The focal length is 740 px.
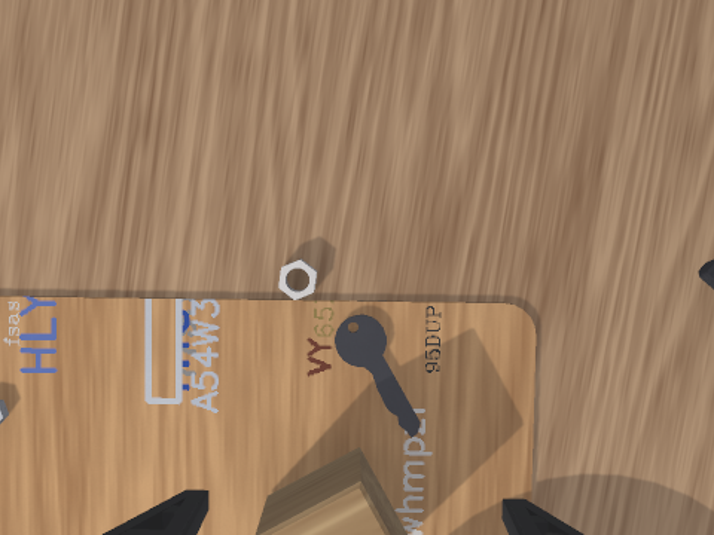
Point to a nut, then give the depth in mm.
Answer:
(289,289), 265 mm

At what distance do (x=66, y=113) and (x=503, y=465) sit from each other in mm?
206

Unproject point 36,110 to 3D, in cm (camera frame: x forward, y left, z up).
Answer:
(26.7, 11.6, 5.7)

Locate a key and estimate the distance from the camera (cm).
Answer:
[372,360], 26.8 cm

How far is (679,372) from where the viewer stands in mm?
274

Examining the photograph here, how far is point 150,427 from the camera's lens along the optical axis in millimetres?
272

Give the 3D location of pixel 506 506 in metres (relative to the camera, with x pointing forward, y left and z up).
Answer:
(0.152, -0.031, -0.049)

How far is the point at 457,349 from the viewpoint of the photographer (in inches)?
10.67

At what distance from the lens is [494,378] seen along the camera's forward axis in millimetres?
272

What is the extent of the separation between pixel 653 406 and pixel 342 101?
16.1cm

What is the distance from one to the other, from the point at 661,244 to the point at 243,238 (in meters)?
0.154

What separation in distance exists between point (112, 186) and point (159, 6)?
67mm

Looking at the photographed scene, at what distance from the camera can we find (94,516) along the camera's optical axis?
27.4cm

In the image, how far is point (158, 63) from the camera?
26.6 cm

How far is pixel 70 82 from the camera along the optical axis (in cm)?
26.7

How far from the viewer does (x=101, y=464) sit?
10.74 inches
